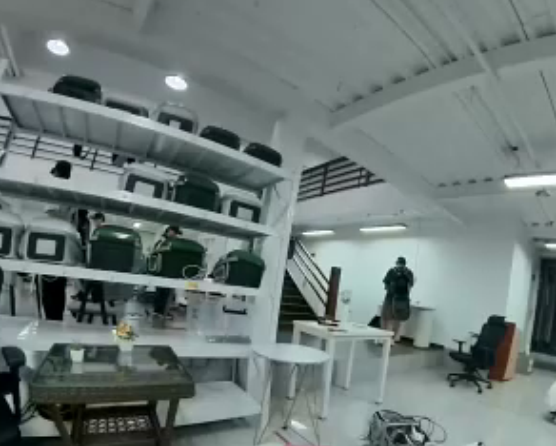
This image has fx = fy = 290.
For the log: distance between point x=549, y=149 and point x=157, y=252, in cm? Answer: around 379.6 cm
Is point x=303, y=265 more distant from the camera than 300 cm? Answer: yes
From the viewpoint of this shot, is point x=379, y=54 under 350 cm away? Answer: yes
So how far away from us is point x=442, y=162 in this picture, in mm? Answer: around 3482 mm
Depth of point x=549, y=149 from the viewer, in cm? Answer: around 231.3 cm
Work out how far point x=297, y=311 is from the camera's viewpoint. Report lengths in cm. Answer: around 592.0 cm
